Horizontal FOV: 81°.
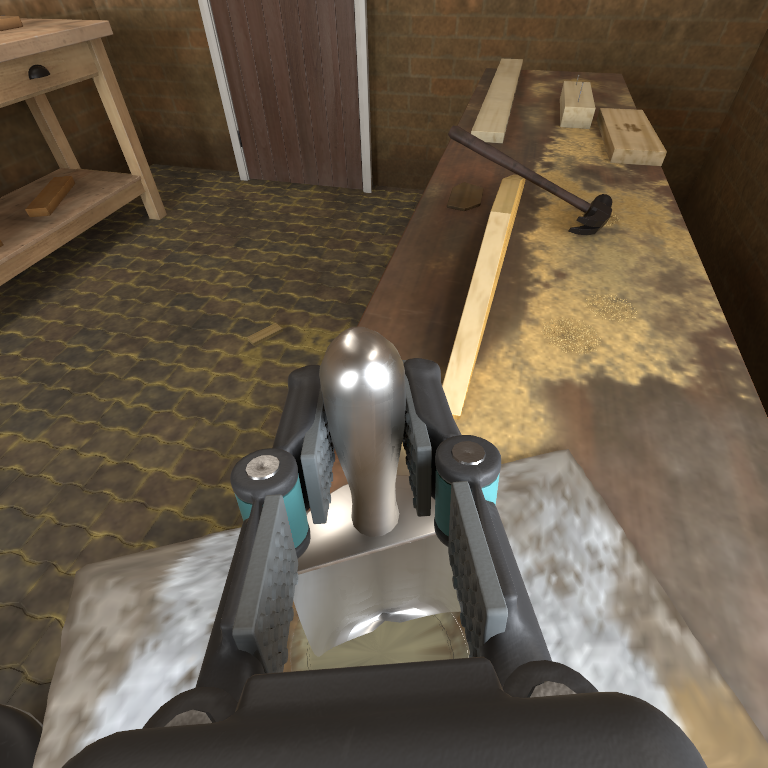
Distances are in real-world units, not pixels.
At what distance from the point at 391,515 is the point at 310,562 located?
0.033 meters

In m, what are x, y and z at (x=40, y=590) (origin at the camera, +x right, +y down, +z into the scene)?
(-0.865, 0.520, 1.119)

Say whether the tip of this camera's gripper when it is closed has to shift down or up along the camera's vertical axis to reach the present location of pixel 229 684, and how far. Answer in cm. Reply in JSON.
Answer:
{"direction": "down", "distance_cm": 3.7}

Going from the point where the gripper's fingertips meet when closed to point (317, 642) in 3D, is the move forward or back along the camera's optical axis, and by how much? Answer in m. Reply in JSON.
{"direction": "forward", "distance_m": 0.073}

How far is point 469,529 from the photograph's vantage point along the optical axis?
0.085 meters

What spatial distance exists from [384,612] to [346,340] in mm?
220

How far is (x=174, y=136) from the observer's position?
2.974 meters

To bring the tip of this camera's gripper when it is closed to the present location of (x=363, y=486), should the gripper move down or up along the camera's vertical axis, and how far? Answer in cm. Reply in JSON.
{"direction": "down", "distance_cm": 2.1}

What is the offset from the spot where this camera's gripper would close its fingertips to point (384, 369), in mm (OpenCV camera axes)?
(5, -14, -32)

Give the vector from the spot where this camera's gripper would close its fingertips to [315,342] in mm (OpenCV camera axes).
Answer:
(-268, -177, 1640)

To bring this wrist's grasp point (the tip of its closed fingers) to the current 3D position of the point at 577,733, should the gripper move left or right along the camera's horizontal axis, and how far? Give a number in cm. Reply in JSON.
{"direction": "right", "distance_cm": 2.5}

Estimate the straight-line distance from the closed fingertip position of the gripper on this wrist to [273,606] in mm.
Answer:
63

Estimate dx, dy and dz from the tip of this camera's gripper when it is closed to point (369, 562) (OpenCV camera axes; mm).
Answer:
(-2, 79, 88)

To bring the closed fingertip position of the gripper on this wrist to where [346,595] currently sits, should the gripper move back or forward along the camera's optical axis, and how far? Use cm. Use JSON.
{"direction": "forward", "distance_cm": 9.2}

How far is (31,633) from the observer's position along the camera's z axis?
1.051 meters

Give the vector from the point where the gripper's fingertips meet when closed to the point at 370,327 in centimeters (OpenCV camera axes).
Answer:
(-1.2, -8.2, 42.6)

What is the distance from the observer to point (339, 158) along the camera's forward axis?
268.2cm

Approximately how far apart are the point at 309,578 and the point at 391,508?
0.058 metres

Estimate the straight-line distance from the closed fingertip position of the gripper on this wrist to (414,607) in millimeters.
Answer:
177

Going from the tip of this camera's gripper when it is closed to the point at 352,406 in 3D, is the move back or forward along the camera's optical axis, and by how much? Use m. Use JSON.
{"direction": "back", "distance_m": 0.029}
